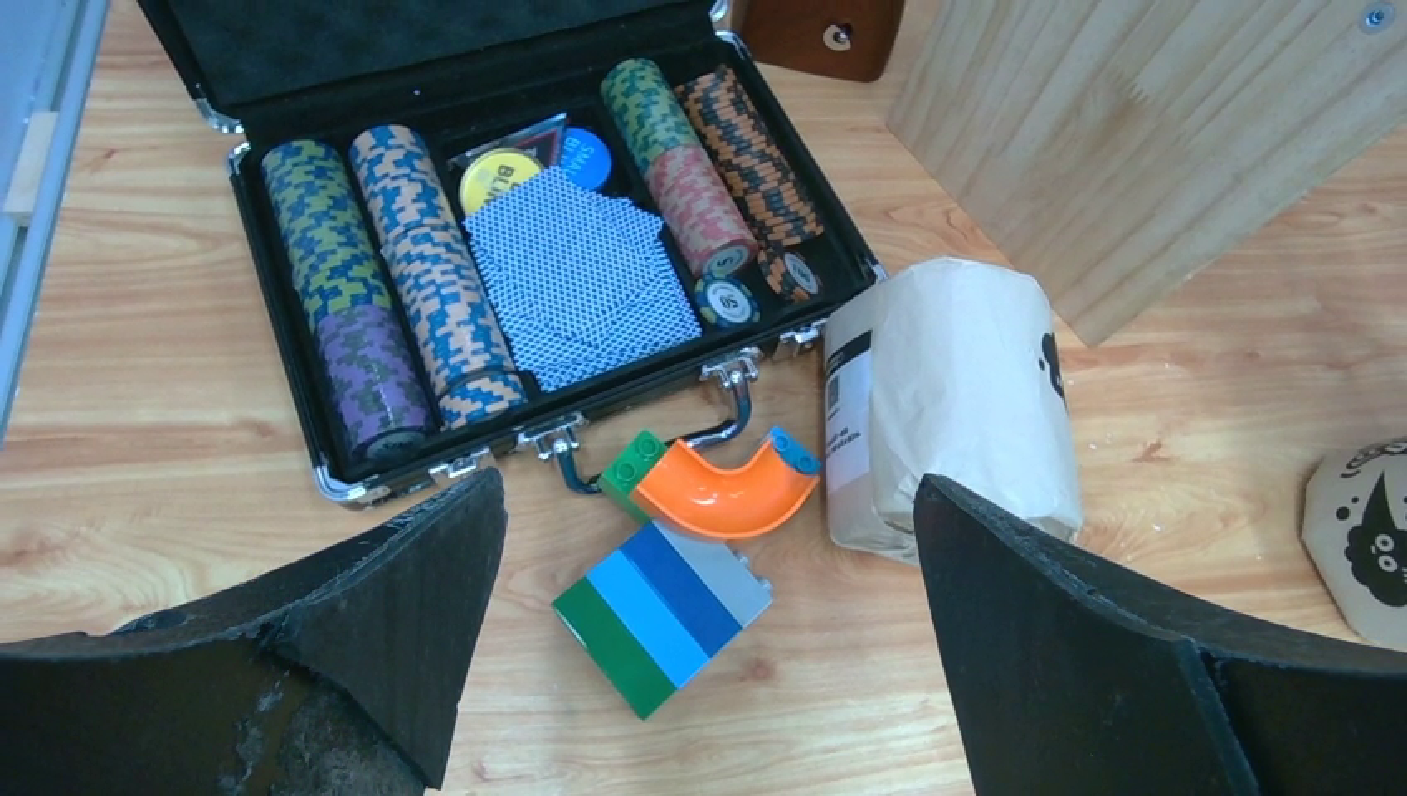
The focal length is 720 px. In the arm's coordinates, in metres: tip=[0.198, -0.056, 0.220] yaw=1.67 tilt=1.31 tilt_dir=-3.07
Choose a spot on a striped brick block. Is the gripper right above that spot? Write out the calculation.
Striped brick block: at (662, 614)
Spot straight below the gripper: (667, 610)
Offset right in the picture: about -0.002 m
Offset up in the picture: about -0.002 m
Picture right, in the arm's axes = (cos(yaw), sin(yaw)) = (cos(1.67), sin(1.67)) = (-0.099, 0.995)
Picture up, in the arm's axes = (-sin(yaw), cos(yaw)) = (-0.995, -0.099)
Move = offset right * picture right + offset up * picture up = -0.002 * (-0.099, 0.995) + (-0.002) * (-0.995, -0.099) = (0.002, -0.002) m
New position = tip + move = (0.198, -0.056) + (0.002, -0.002) = (0.200, -0.058) m
Length of the move = sqrt(0.002^2 + (-0.002)^2) = 0.003 m
Lined up (within 0.02 m)? 0.003 < 0.02, so yes
